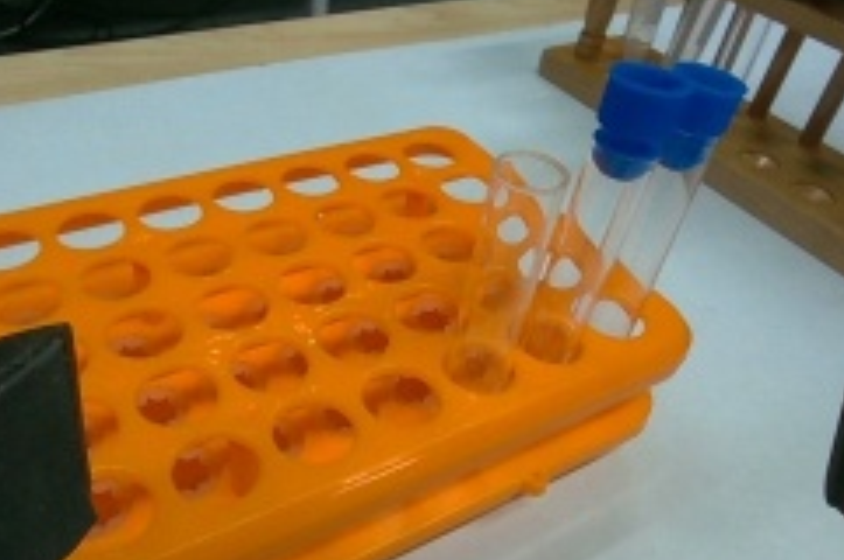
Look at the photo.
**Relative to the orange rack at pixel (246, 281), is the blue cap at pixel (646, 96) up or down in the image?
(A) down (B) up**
B

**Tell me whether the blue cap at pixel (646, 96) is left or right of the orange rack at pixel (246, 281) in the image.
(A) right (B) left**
A

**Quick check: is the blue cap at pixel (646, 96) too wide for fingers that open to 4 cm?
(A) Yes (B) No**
B

